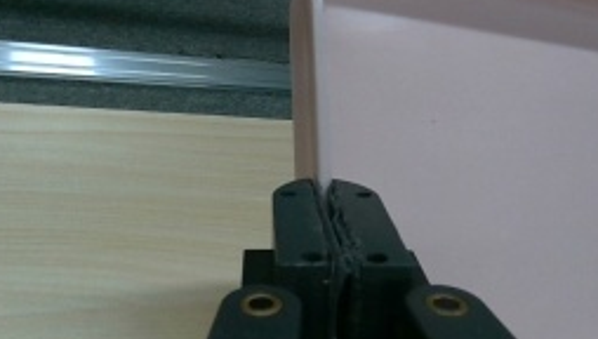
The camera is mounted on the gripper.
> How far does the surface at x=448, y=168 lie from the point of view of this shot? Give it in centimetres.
17.8cm
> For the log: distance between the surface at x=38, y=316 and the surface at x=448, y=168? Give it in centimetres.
18.6cm
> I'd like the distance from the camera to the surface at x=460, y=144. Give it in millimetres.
182mm
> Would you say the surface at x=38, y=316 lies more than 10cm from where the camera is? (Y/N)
Y
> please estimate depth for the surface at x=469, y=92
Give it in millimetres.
189mm
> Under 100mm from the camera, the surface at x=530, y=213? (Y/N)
N
